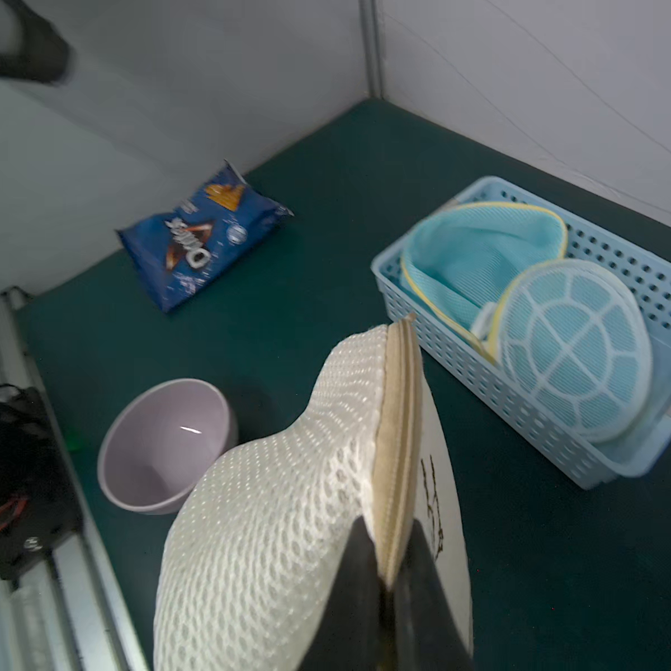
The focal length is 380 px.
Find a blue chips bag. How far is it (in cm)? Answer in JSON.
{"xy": [182, 245], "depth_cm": 55.1}
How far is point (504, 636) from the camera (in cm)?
29.5
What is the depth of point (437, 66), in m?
0.718
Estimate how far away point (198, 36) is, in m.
0.565
